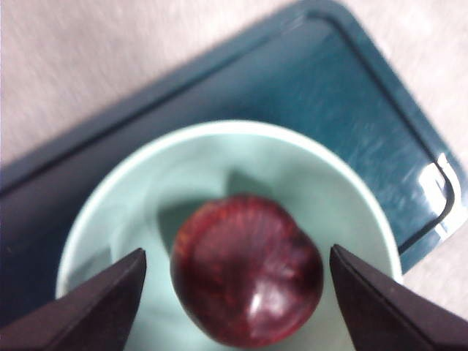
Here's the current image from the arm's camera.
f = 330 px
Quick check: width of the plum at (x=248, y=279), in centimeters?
The physical width of the plum at (x=248, y=279) comes out to 5.2 centimeters.
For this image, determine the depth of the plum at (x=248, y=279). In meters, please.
The camera sees the plum at (x=248, y=279) at a depth of 0.112 meters.
